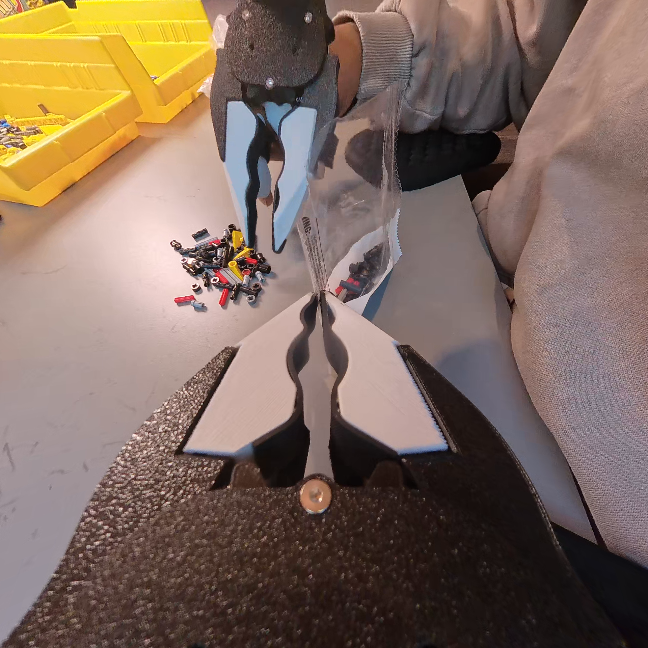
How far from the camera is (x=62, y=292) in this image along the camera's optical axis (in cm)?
24.6

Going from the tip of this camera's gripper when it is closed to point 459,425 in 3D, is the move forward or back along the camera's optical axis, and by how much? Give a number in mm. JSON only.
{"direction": "back", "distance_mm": 82}

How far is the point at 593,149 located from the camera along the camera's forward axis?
159 millimetres

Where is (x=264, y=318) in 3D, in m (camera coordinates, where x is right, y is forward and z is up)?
(-0.048, 0.220, 0.004)

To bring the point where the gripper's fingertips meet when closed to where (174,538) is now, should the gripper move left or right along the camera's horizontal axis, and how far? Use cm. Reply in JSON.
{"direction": "left", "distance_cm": 2.5}

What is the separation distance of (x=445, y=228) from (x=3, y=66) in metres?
0.648

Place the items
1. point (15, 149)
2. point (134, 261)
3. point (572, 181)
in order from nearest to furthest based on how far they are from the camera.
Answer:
point (572, 181) < point (134, 261) < point (15, 149)

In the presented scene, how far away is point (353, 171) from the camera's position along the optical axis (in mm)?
133

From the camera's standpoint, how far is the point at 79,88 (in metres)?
0.385

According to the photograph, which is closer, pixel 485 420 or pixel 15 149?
pixel 485 420

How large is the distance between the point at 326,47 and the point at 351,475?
274 millimetres

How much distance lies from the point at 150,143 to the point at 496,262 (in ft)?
1.596

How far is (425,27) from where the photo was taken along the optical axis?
0.243 m

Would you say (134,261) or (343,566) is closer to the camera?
(343,566)

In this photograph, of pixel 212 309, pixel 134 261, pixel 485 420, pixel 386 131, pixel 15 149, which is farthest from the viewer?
pixel 15 149

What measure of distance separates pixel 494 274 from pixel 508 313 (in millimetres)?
40

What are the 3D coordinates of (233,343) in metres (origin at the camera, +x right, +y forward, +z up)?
(-0.069, 0.208, -0.015)

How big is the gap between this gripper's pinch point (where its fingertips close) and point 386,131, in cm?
9.3

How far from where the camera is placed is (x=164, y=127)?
1.395 ft

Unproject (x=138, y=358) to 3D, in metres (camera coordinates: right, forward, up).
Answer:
(-0.140, 0.205, -0.026)

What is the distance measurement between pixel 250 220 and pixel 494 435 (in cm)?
21.5

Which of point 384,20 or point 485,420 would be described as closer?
point 485,420

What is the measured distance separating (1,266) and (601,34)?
0.514 m

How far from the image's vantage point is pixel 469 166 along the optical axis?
31.3cm

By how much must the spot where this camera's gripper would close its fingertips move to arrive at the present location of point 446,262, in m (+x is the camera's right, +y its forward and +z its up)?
(0.109, 0.090, 0.040)

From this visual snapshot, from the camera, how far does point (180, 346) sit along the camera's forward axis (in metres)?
0.209

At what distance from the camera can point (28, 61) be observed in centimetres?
37.4
